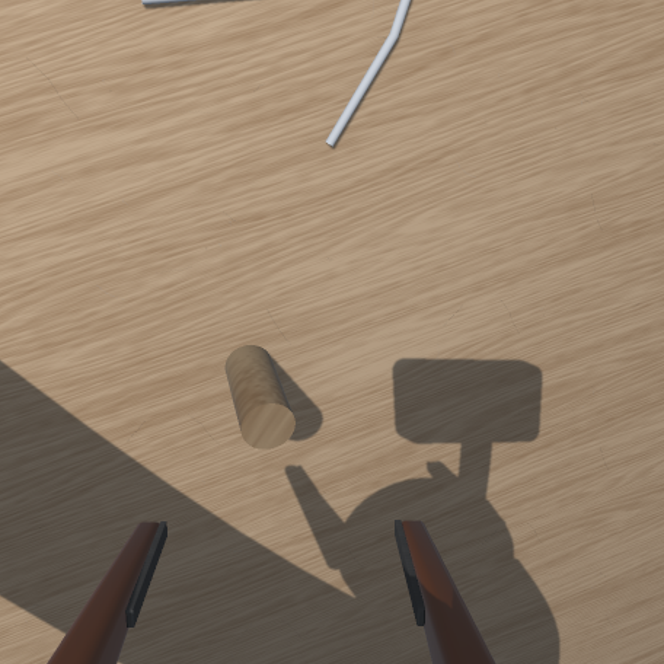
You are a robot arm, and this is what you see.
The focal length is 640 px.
Quick check: how far is the cylinder at (258, 398) from the spot at (53, 72)? (in mm) Number only.
Answer: 150
How far does the cylinder at (258, 398) lie from the point of view of this shot? (in mm) Number only.
Answer: 270
How much further from the lens than the spot at (357, 137) is the spot at (501, 270)? (in mm) Number only.
Answer: 52
